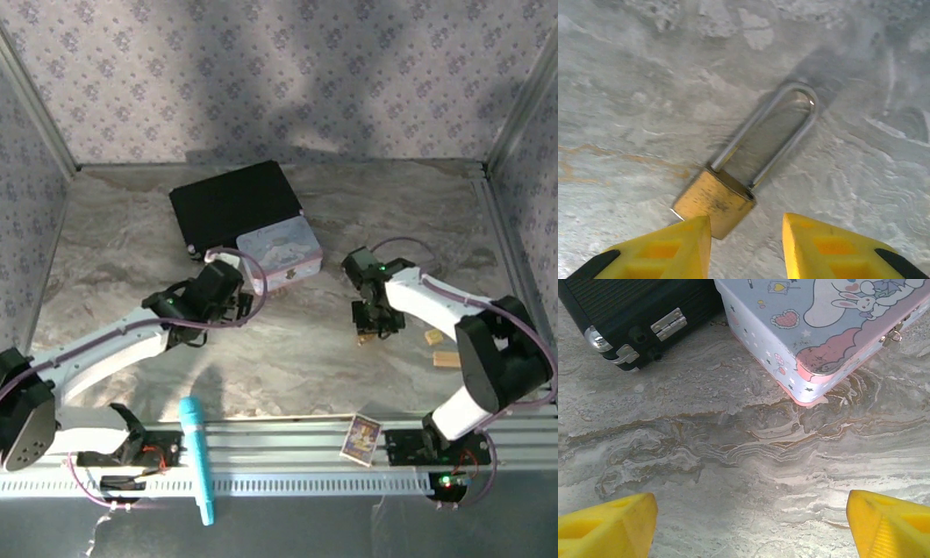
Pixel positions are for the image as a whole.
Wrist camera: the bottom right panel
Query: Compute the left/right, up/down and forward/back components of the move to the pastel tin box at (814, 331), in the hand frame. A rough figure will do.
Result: Right: 45 mm, up: 57 mm and forward: 97 mm.
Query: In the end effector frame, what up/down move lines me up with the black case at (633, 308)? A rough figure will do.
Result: Up: 71 mm.
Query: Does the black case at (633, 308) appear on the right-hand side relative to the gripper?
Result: No.
